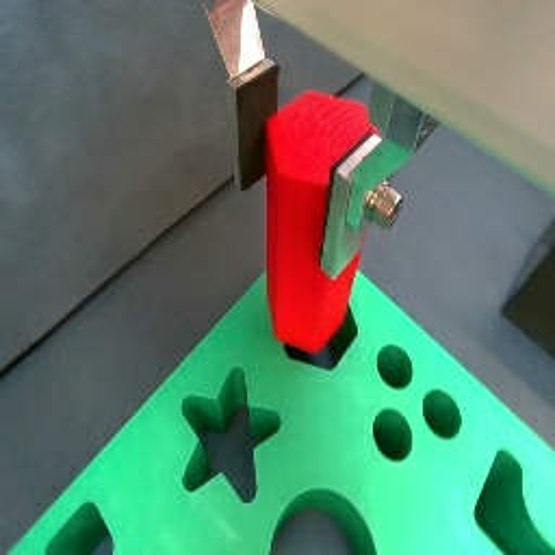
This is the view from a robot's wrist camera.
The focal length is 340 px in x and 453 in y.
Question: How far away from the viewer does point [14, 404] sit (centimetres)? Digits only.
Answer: 23.8

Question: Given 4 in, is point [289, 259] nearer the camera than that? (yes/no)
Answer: no

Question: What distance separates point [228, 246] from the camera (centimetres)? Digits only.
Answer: 30.3

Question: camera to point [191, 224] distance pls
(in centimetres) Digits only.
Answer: 31.3

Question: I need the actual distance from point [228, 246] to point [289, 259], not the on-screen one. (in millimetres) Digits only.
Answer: 163

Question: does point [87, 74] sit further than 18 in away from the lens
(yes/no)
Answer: no

